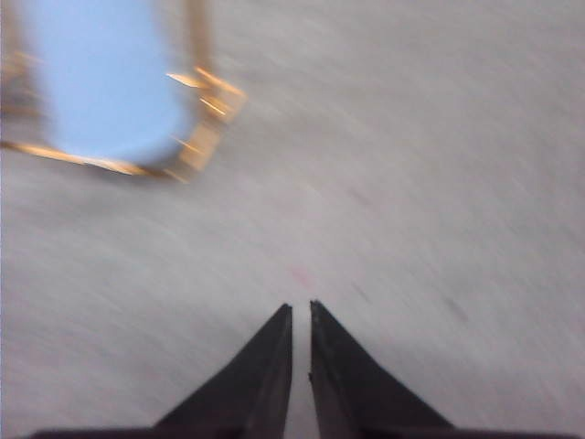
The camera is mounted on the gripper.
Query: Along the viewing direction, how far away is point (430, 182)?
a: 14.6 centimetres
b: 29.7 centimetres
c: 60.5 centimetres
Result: b: 29.7 centimetres
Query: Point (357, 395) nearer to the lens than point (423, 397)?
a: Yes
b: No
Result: a: Yes
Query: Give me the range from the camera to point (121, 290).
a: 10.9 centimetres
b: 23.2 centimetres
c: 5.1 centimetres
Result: b: 23.2 centimetres
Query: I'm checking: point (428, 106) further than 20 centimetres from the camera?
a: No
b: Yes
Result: b: Yes
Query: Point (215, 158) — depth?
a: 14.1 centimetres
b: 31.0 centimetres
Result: b: 31.0 centimetres
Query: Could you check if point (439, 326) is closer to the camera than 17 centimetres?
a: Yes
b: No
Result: b: No
